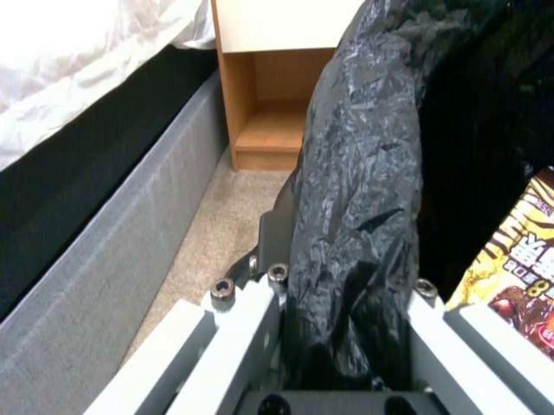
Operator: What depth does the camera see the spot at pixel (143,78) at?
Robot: Approximately 58.6 centimetres
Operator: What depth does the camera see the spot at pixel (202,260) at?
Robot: Approximately 66.3 centimetres
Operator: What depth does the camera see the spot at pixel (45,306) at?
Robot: Approximately 37.1 centimetres
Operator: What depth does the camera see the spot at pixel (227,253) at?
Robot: Approximately 67.2 centimetres
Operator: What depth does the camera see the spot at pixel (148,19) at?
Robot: Approximately 50.9 centimetres
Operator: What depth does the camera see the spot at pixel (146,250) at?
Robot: Approximately 56.1 centimetres
